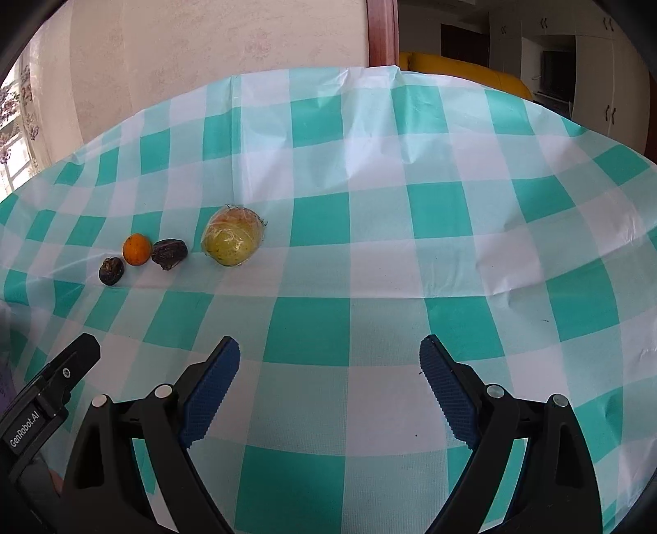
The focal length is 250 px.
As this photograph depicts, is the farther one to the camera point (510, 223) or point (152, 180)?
point (152, 180)

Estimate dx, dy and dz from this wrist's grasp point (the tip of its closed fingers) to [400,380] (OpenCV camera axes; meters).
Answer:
(0.042, 0.031, 0.014)

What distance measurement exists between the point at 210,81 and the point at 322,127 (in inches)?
22.24

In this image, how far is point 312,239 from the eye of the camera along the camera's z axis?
0.235m

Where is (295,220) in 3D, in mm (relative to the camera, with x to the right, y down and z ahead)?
(-35, -52, 247)

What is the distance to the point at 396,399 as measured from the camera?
0.135 meters

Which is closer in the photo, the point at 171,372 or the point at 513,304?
the point at 171,372

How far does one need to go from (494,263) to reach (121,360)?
335 millimetres

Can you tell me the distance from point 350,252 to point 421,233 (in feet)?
0.223

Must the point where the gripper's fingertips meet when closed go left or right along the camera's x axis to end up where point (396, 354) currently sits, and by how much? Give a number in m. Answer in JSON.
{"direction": "right", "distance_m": 0.042}

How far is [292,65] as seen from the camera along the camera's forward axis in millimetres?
464

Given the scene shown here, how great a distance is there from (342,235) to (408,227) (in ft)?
0.201

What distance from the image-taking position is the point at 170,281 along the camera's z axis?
0.712ft

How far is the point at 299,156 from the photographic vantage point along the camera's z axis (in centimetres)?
24.8

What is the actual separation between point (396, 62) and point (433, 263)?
54.2 centimetres

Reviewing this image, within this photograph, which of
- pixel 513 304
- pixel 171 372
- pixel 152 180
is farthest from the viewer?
pixel 152 180

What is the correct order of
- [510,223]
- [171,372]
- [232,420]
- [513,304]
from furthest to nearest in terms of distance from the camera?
[510,223] → [513,304] → [171,372] → [232,420]

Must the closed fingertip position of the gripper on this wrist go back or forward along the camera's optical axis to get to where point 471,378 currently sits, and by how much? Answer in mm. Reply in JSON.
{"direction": "back", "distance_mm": 55}

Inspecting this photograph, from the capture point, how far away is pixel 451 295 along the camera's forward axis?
0.187 metres

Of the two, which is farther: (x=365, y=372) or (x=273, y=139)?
(x=273, y=139)

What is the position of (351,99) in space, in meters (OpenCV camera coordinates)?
(0.022, -0.183, 0.221)

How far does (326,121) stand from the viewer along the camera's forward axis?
23.3cm

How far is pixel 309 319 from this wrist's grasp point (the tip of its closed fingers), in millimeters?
54

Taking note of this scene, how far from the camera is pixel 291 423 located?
0.127 m

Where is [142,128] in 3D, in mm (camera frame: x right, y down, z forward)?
(-266, -204, 240)

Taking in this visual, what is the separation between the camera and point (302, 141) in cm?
24.4

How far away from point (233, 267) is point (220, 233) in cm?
3.4
